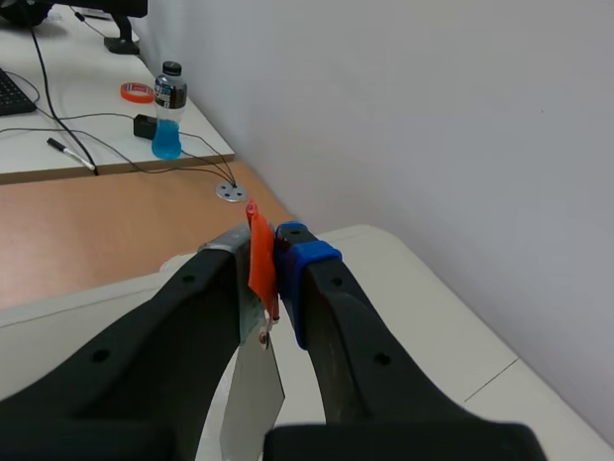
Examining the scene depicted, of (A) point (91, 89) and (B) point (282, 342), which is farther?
(A) point (91, 89)

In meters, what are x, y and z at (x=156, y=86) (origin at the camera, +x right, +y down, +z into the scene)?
(-0.321, -0.308, 0.827)

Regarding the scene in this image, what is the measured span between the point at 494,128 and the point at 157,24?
1.212 meters

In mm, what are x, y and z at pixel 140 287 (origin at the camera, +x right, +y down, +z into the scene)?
(-171, 58, 399)

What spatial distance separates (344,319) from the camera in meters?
0.076

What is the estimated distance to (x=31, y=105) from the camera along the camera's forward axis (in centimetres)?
90.9

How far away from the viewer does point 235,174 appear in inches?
38.30

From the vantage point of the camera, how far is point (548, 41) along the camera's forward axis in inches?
17.38

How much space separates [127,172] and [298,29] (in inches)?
18.95

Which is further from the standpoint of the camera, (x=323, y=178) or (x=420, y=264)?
(x=323, y=178)

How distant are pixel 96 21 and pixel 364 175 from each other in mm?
1323

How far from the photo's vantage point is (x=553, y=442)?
404 mm

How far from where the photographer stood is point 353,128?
708 millimetres

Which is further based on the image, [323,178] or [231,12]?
[231,12]

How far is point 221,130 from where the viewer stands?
1099mm

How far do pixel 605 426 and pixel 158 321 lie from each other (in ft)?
2.026

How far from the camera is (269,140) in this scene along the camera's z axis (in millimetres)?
921

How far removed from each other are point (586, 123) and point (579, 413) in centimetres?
37.2

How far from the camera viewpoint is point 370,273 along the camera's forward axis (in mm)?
522

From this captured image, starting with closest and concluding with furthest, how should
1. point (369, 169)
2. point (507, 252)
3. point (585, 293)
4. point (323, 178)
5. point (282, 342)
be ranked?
1. point (282, 342)
2. point (585, 293)
3. point (507, 252)
4. point (369, 169)
5. point (323, 178)

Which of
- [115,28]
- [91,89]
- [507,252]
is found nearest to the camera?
[507,252]

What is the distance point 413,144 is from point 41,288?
0.625 metres

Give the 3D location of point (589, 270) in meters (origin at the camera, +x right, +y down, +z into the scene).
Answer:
(0.342, 0.048, 0.459)
